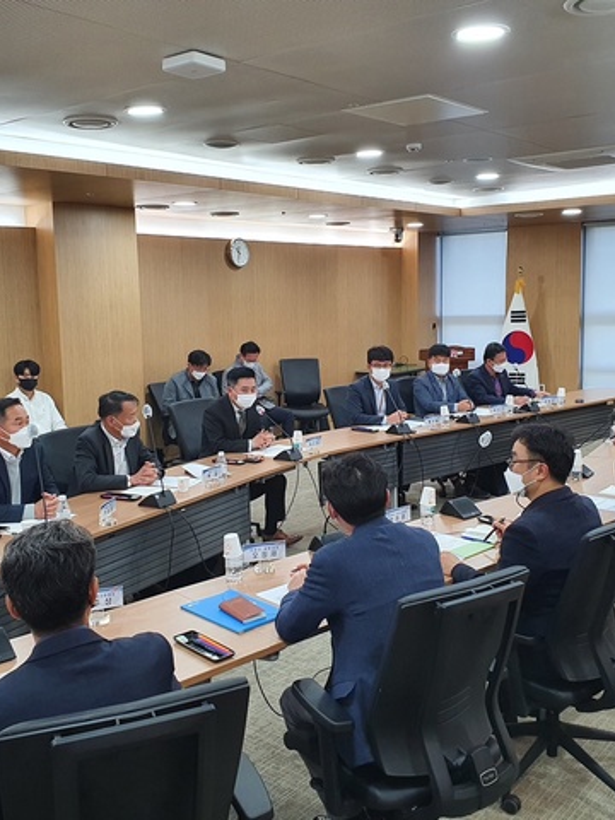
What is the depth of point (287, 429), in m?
5.041
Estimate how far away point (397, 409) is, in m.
5.799
